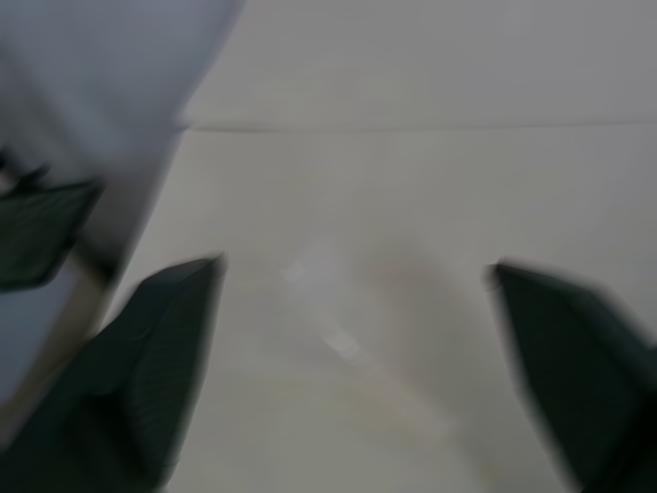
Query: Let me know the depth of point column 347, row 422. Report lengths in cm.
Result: Point column 347, row 422 sits about 13 cm away.
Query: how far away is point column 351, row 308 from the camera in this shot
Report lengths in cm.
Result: About 16 cm from the camera.
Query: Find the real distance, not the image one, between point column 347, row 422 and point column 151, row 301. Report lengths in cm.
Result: Around 9 cm, point to point.
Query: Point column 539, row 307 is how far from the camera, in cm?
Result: Approximately 8 cm.
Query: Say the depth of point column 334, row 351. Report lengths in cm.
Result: About 15 cm from the camera.
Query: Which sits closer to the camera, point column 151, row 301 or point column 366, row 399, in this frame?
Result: It's point column 151, row 301.
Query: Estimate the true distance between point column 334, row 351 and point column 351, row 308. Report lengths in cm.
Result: approx 2 cm
